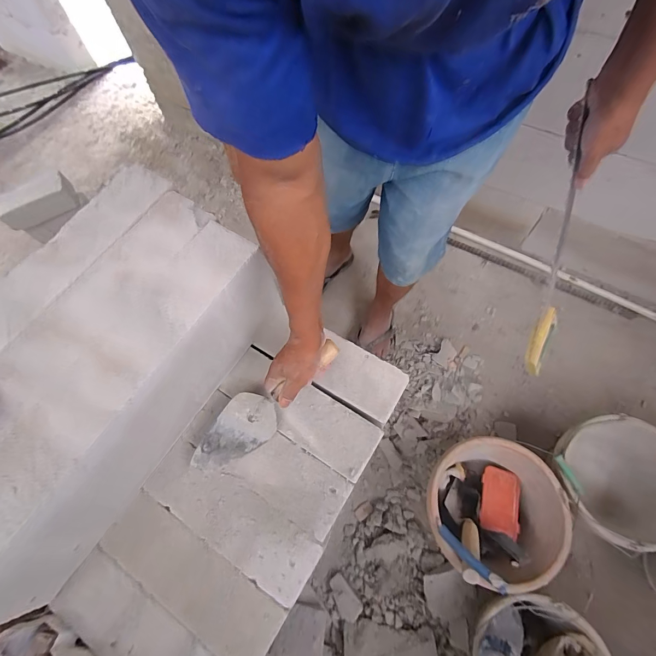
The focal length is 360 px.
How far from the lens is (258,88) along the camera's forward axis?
0.258m

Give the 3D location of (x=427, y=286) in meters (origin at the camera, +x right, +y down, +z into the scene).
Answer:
(0.327, -0.137, 1.168)

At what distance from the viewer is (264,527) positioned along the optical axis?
565mm

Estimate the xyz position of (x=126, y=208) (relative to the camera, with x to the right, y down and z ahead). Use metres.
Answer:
(-0.327, -0.194, 0.577)

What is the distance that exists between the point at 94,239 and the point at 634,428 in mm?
1127

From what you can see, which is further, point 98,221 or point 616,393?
point 616,393

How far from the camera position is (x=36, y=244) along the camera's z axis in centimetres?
131.6

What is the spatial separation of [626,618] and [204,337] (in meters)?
1.179

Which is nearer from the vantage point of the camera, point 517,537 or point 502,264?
point 517,537

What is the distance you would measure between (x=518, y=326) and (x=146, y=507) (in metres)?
1.085

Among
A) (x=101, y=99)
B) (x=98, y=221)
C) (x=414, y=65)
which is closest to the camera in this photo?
(x=414, y=65)

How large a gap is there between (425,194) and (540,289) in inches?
30.88

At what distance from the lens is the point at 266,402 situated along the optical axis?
610 millimetres

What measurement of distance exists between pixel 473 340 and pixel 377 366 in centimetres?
57.2

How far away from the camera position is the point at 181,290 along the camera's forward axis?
0.518 metres

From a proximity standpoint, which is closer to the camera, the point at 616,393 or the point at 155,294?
the point at 155,294

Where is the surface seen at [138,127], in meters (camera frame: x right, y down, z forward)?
(-0.829, -0.875, 1.553)

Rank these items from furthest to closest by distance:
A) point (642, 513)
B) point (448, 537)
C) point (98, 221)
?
point (642, 513), point (448, 537), point (98, 221)

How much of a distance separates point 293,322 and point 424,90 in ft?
1.046

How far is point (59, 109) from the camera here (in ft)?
5.302

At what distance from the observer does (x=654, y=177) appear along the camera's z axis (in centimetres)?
81.9

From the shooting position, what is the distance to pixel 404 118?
1.463 feet

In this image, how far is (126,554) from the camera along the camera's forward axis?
1.853 feet
